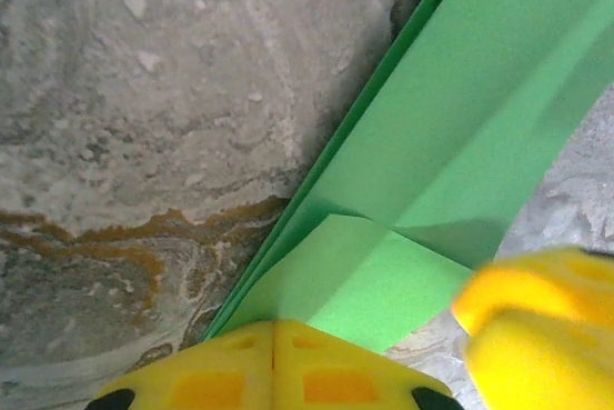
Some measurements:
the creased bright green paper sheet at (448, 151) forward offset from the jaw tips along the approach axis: 2.5 cm
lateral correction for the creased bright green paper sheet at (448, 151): right
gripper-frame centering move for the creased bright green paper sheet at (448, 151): 4.1 cm right, then 3.4 cm up
